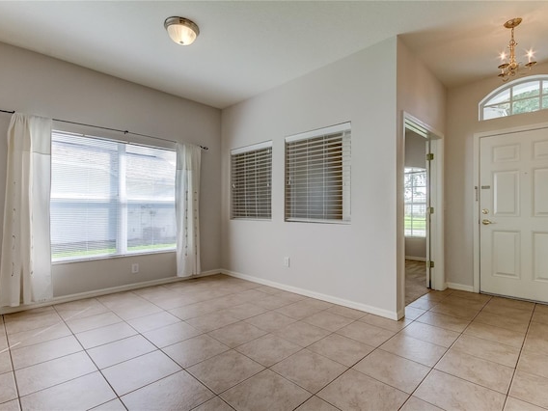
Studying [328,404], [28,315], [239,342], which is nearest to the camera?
[328,404]

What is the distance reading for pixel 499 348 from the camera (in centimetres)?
218

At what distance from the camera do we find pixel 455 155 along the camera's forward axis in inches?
153

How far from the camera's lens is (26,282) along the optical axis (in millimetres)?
3092

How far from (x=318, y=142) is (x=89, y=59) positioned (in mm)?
2925

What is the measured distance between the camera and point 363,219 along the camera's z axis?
3.05m

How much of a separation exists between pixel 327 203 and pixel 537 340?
2.29 m

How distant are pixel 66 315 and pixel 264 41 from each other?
11.7ft

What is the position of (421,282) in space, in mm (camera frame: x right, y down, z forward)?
(2298, 1197, 4307)

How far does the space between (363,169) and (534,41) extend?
217 centimetres

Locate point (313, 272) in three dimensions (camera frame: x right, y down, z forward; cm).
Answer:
(50, 85, 355)

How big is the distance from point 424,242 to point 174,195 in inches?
207

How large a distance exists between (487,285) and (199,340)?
3641 mm

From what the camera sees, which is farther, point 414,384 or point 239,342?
point 239,342

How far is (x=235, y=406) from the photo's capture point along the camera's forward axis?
1.59 meters

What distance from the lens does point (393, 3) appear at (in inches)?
92.1

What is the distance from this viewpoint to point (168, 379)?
1.86 m

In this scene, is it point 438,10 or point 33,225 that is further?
point 33,225

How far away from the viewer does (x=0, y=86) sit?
10.1ft

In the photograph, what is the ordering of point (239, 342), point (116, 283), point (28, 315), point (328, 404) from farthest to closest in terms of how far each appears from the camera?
point (116, 283) → point (28, 315) → point (239, 342) → point (328, 404)

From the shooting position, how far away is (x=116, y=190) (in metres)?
3.88

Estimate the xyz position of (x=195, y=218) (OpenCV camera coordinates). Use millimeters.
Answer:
(-1259, 210, 4542)

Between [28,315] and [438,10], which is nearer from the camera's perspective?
[438,10]
